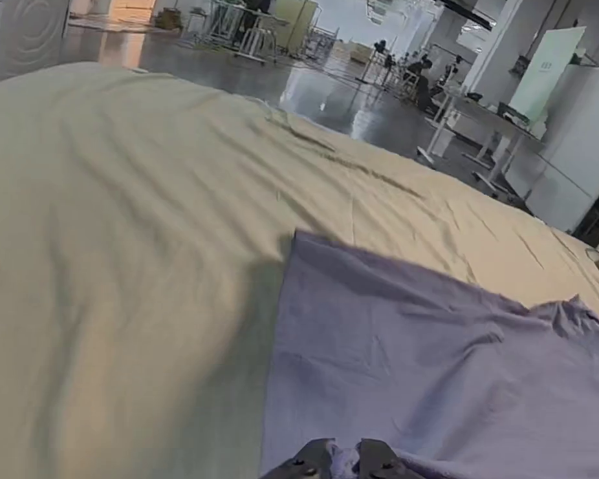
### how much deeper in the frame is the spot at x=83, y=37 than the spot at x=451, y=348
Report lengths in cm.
~369.4 cm.

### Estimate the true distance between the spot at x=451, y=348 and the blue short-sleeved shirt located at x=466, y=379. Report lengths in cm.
~4.4 cm.

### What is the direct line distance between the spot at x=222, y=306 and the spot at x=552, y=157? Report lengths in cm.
~396.7 cm.

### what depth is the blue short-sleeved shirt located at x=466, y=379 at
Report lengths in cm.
~29.5 cm.

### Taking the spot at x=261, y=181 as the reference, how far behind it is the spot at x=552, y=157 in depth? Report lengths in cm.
~257.0 cm.

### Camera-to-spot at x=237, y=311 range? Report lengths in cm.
~32.0 cm.

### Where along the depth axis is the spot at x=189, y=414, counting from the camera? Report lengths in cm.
~22.5 cm.

